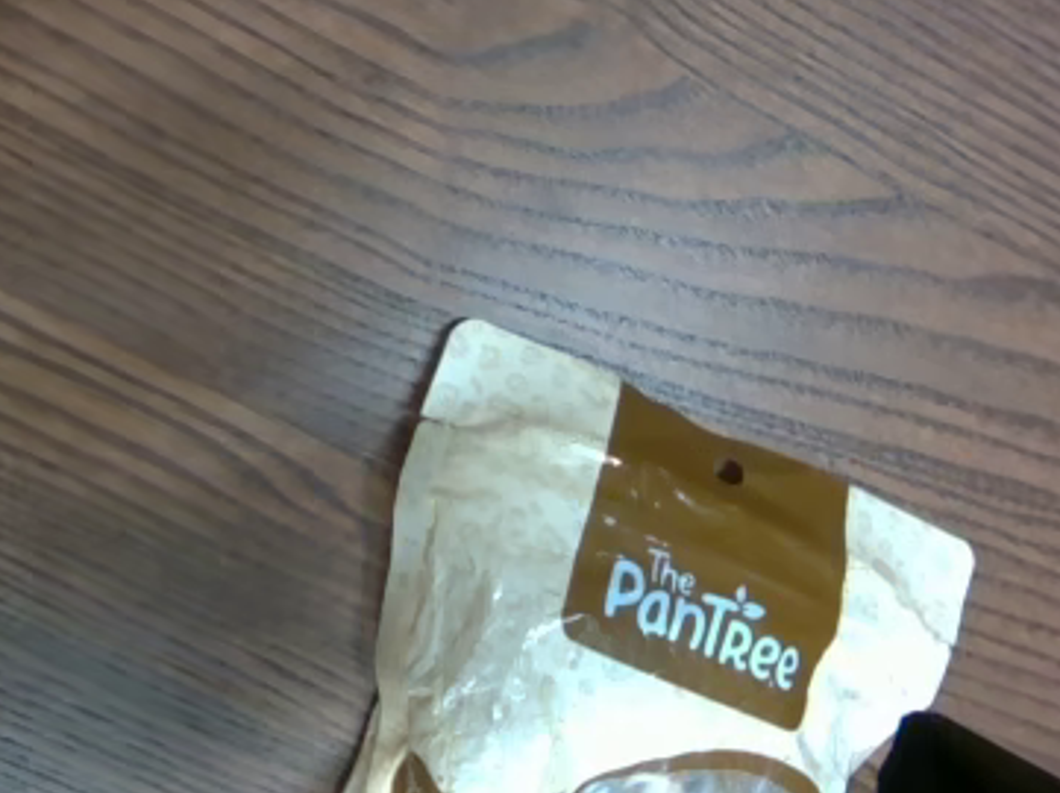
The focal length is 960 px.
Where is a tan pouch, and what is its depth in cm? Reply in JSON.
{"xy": [673, 612], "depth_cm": 21.6}
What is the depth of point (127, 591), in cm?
23.4
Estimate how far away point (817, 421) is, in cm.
24.7
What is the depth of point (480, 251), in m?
0.23
